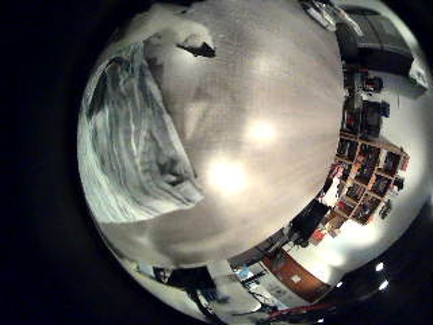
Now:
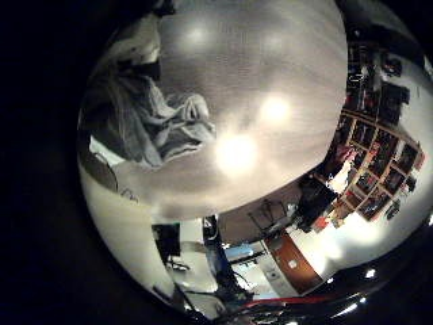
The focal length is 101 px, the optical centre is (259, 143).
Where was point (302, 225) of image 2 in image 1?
[299, 241]
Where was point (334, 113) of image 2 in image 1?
[332, 154]
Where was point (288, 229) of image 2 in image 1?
[286, 247]
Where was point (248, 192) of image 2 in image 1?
[277, 225]
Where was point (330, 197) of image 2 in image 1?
[324, 210]
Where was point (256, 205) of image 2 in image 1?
hidden
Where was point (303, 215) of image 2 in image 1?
[299, 231]
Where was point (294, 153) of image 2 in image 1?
[308, 190]
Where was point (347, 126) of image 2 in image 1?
hidden
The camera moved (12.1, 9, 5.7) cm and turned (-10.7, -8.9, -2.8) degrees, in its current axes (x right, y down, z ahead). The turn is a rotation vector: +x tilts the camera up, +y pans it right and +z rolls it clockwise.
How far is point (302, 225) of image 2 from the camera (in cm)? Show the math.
Same point in image 1: (299, 241)
Lens distortion: too large to triangulate
Estimated depth ≈ 230.0 cm
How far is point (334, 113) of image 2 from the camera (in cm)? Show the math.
Same point in image 1: (332, 154)
Lens distortion: too large to triangulate
Estimated depth ≈ 26.0 cm
